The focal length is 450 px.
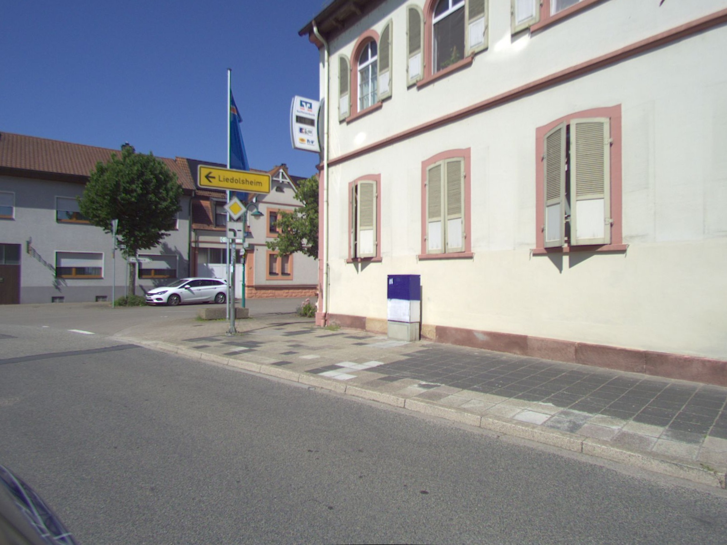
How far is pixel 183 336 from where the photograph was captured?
11.5 metres

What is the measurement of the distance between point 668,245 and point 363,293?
6939mm

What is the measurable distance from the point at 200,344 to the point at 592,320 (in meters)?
7.60

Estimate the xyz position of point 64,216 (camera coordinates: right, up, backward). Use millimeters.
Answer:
(-17018, 3094, -26736)

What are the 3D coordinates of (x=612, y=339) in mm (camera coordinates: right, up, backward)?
(3617, -954, -6427)

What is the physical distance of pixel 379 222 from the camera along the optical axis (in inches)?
432

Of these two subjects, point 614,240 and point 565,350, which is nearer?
point 614,240

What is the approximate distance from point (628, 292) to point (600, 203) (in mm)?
1321

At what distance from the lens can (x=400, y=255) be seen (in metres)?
10.3

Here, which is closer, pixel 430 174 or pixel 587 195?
pixel 587 195

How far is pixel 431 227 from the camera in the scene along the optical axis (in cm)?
951

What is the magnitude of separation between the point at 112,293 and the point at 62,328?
8.05 meters

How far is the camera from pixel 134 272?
25018 mm

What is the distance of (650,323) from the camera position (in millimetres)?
6031

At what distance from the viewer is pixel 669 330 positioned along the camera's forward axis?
19.2 feet

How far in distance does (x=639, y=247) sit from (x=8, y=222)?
29288 mm

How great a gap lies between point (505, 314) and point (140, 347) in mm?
7953

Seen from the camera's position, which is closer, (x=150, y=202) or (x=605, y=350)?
(x=605, y=350)

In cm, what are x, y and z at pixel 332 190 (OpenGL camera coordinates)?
(-84, 222, -1271)

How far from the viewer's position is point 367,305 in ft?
37.0

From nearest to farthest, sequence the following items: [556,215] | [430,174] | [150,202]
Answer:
[556,215] < [430,174] < [150,202]

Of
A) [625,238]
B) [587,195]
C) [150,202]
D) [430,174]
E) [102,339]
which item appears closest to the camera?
[625,238]

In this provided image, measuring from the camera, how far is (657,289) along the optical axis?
5.97 metres
